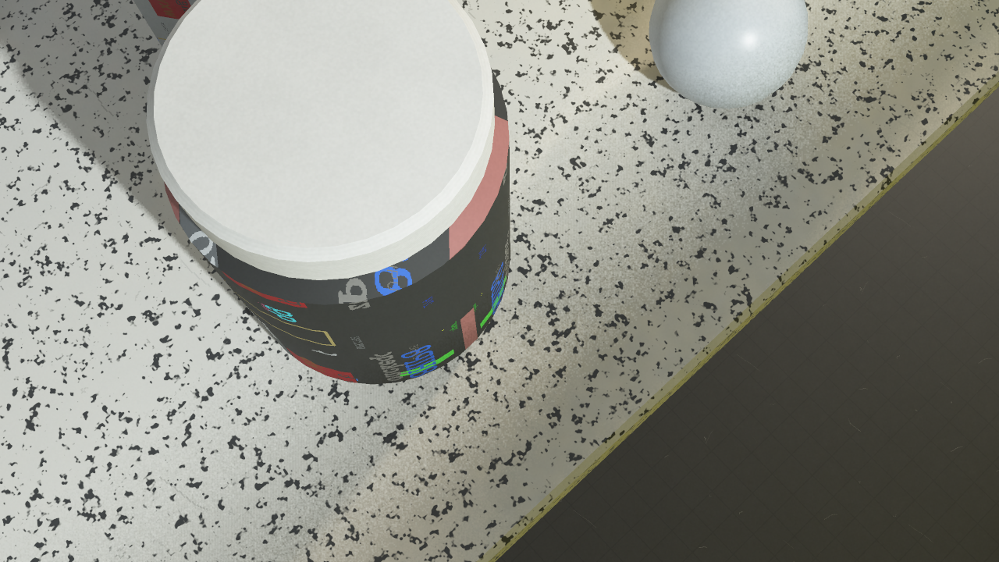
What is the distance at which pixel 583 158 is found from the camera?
0.310m

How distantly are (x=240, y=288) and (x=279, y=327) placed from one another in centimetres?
2.6

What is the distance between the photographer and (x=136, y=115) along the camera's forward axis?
1.035 feet

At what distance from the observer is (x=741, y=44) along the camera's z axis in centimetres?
27.8

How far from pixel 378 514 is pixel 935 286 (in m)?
0.806

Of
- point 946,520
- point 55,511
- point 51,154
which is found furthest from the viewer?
point 946,520

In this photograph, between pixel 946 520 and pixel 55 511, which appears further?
pixel 946 520

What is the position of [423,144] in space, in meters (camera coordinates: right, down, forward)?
(-0.014, -0.025, 0.200)

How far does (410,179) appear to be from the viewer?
0.198 meters

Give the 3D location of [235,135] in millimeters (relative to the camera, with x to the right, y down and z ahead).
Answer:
(-49, -27, 201)

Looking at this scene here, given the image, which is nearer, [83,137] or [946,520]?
[83,137]

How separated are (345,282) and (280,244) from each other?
19 mm

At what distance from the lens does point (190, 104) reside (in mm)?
203

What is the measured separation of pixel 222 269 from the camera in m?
0.214

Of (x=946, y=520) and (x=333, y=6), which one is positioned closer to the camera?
(x=333, y=6)

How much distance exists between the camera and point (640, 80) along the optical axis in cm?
31.7

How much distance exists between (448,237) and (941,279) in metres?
0.857

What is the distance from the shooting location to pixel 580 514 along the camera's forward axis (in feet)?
2.986

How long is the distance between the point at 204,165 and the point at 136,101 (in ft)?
0.434

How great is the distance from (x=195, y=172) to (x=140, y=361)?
0.111 meters

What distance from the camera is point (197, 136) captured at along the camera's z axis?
7.92 inches

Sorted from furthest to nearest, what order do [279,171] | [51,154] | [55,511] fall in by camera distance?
[51,154], [55,511], [279,171]

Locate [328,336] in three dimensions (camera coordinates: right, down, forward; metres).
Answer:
(-0.037, 0.012, 0.237)
